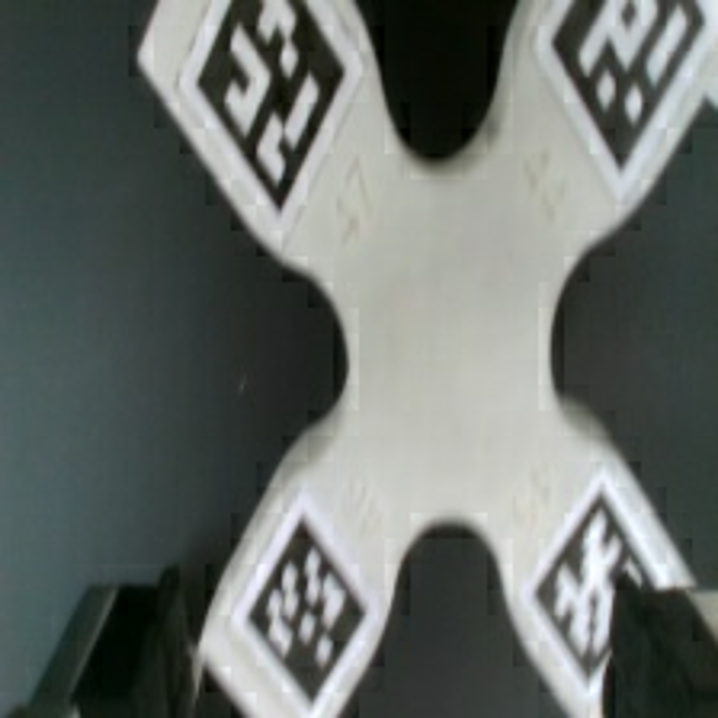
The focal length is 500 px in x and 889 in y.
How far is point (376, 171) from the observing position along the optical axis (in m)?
0.098

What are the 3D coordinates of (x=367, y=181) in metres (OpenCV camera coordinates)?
(0.001, -0.019, 0.098)

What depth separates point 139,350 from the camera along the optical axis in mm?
147

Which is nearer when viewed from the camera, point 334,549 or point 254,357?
point 334,549

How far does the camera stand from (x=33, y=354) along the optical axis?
14.8 centimetres

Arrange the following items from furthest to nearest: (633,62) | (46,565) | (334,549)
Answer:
(46,565), (334,549), (633,62)

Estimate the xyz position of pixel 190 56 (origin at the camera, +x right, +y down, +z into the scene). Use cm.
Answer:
(-3.3, -3.2, 9.6)

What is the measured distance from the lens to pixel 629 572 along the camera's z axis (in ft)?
0.365

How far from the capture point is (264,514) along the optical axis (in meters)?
0.112

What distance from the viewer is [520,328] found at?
0.333 ft

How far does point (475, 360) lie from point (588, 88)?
1.37 inches

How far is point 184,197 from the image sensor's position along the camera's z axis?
5.47 inches

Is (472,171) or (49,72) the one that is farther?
(49,72)

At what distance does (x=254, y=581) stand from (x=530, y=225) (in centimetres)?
7.2

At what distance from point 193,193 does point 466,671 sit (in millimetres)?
117

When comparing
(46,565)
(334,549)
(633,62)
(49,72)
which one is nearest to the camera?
(633,62)

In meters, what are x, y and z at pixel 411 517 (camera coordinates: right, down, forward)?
(0.010, 0.020, 0.110)

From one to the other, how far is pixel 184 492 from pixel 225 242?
0.152 feet

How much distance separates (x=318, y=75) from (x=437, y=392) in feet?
0.139

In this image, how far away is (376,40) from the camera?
130 millimetres

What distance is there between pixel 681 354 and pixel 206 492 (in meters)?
0.140

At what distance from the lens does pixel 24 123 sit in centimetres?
13.6
